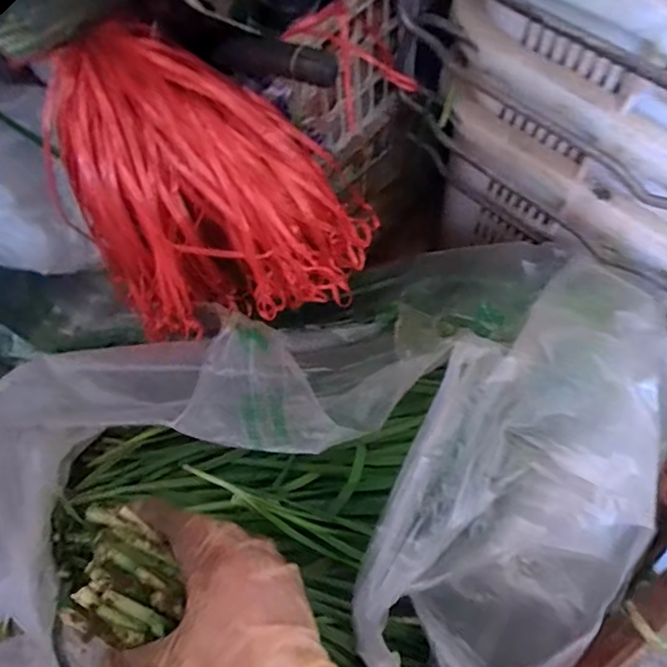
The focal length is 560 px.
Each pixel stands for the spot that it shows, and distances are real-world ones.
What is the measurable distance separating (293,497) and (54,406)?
0.698ft

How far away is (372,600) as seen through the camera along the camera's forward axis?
1.103 ft

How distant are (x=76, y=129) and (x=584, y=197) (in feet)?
1.327

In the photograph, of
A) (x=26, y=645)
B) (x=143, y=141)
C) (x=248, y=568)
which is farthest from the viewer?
(x=26, y=645)

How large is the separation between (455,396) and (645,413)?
0.395 feet

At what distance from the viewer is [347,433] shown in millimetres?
389

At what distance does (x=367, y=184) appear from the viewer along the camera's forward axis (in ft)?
2.260

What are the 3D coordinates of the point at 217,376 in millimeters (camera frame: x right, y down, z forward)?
(-86, 32, 417)

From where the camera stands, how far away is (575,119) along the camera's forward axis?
0.423 meters

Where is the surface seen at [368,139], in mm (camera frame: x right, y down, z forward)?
(39, -212, 614)

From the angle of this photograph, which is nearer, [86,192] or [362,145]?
[86,192]

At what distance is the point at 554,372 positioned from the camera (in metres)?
0.325

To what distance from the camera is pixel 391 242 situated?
0.857 metres

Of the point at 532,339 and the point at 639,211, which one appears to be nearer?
the point at 532,339

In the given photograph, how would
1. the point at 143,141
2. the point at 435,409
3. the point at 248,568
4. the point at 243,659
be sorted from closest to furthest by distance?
the point at 243,659, the point at 248,568, the point at 435,409, the point at 143,141

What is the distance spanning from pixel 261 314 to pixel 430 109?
0.249m

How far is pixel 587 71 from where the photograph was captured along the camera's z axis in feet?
1.354

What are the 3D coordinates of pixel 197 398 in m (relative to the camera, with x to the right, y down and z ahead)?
(-0.098, 0.047, 0.405)

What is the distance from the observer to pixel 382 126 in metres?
0.621

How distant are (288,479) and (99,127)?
326 mm

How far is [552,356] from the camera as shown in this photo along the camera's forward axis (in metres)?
0.333

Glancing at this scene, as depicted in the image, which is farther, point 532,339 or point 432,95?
point 432,95

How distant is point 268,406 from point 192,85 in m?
0.237
